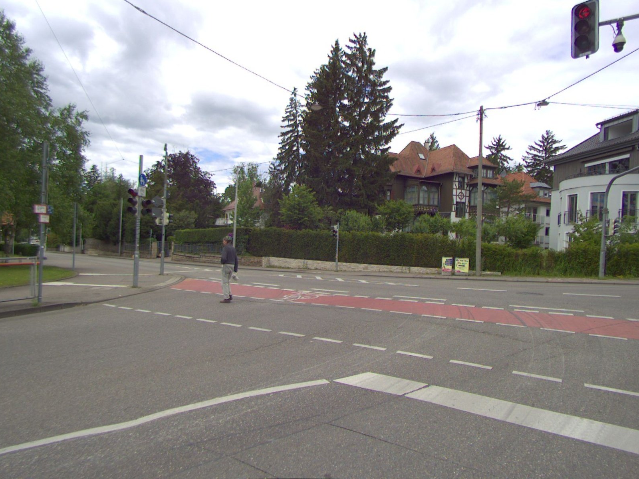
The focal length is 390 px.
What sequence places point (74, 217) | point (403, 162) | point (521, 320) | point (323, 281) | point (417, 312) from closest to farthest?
point (521, 320)
point (417, 312)
point (323, 281)
point (74, 217)
point (403, 162)

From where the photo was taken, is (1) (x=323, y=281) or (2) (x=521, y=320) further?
(1) (x=323, y=281)

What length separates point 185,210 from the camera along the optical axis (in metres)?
51.6

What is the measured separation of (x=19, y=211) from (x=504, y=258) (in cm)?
2655

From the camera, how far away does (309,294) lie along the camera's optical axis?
1120cm

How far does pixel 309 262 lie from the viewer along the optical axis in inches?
1208

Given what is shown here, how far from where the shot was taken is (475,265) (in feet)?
81.2

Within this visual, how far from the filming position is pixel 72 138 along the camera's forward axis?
66.1 feet

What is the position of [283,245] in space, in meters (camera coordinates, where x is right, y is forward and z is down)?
(-3.03, 32.49, 0.46)

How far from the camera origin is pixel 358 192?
4159 centimetres

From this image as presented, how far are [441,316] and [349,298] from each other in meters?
3.01

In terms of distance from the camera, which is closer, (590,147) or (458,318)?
(458,318)

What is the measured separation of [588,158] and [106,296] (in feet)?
133

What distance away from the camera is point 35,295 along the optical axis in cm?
895

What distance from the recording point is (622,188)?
104 feet

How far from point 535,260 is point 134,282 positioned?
75.3 feet

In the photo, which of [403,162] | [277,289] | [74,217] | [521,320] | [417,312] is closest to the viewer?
[521,320]

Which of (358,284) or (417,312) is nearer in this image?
(417,312)

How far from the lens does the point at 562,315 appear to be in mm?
8531

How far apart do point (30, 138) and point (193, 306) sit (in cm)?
1947

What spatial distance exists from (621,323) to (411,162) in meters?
51.5

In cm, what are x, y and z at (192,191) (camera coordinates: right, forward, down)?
(-2501, 7615, -915)

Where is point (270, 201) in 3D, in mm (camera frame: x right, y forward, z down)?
(-7489, 59330, -5579)
